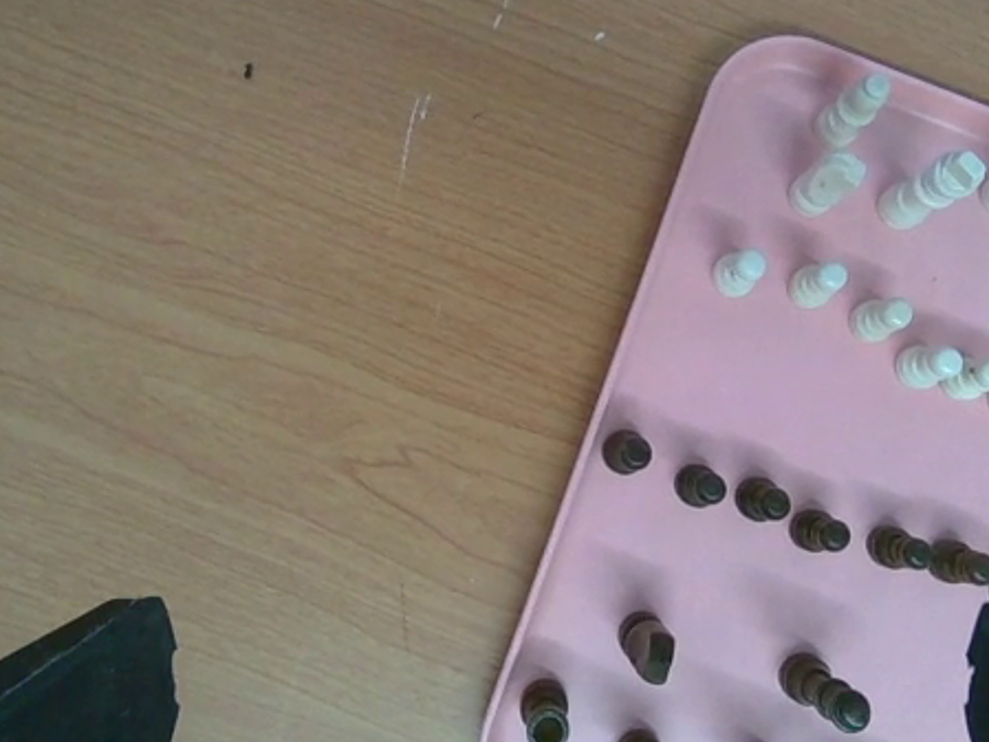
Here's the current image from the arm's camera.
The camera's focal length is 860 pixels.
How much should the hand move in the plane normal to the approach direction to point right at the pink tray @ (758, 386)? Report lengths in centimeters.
Move 6.9 centimeters to the right and 7.8 centimeters down.
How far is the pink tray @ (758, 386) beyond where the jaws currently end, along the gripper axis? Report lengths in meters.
Still 0.212 meters.
